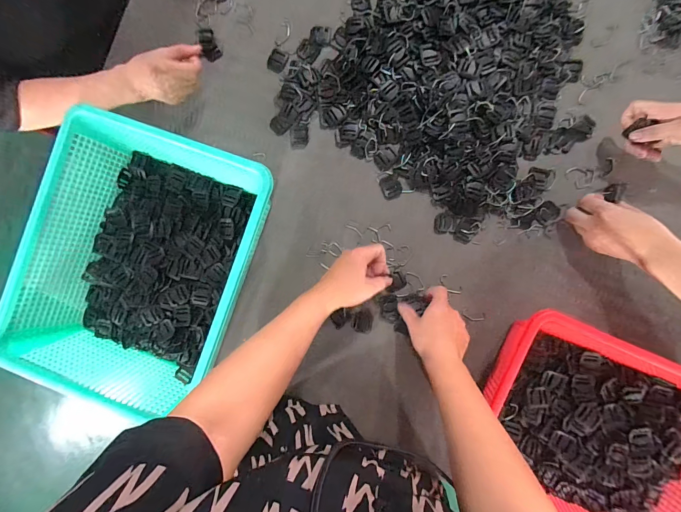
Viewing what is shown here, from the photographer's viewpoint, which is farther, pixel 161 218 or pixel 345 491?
pixel 161 218

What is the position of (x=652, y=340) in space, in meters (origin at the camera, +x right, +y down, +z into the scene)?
(0.487, 0.132, 0.528)

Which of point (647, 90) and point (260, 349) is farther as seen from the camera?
point (647, 90)

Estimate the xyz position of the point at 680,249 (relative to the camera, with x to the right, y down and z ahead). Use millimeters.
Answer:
(414, -8, 412)

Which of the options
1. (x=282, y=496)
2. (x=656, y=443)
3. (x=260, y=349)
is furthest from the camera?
(x=656, y=443)

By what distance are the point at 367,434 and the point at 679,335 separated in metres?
0.498

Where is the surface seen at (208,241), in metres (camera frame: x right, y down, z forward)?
(-0.213, -0.023, 0.546)

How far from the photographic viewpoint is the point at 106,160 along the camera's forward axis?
53.7cm

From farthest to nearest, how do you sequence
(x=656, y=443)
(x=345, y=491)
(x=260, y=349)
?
(x=656, y=443) → (x=260, y=349) → (x=345, y=491)

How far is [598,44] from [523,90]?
0.133 meters

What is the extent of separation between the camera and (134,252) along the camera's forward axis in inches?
21.50

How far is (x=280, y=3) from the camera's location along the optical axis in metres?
0.582

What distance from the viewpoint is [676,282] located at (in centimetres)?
42.2

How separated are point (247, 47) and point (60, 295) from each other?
51.0 cm

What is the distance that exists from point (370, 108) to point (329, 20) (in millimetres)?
173

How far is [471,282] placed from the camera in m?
0.545

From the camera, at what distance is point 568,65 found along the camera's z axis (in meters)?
0.530

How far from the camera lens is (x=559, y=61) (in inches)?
20.86

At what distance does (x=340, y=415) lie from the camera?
48.6 centimetres

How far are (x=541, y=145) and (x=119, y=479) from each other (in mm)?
642

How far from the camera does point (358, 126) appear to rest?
1.815 ft

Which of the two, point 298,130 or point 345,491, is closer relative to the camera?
point 345,491

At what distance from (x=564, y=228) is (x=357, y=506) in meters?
0.489
